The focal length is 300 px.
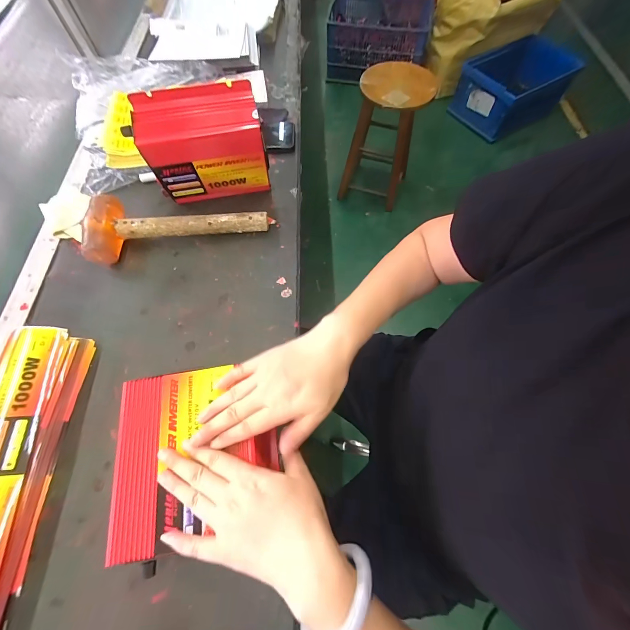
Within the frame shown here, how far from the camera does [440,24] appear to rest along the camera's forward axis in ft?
4.896

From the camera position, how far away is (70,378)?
38.4 centimetres

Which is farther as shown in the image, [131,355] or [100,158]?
[100,158]

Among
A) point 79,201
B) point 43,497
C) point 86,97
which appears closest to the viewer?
point 43,497

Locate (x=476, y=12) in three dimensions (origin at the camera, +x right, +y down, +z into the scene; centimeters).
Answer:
(71.9, -134.7, 133.0)

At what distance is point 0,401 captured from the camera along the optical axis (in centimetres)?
34.8

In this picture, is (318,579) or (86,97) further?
(86,97)

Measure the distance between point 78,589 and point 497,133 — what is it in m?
1.999

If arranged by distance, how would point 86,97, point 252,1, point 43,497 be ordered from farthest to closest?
point 252,1 > point 86,97 > point 43,497

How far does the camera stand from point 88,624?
0.976 ft

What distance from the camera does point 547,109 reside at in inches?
56.88

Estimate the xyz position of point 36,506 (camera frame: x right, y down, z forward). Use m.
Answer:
(-0.307, 0.211, 0.329)

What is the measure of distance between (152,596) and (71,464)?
18.0 centimetres

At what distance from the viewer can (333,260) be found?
1332mm

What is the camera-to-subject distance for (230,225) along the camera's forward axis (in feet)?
1.557

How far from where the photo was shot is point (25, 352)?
37.1 cm

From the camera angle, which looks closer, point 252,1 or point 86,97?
point 86,97

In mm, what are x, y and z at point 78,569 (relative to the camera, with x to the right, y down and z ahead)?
(-251, 271, 317)

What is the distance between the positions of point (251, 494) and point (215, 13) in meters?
1.182

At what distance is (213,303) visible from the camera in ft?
1.464

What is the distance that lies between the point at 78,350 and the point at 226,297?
205 millimetres

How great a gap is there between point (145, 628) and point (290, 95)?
0.883 m

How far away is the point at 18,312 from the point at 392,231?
128.7 centimetres
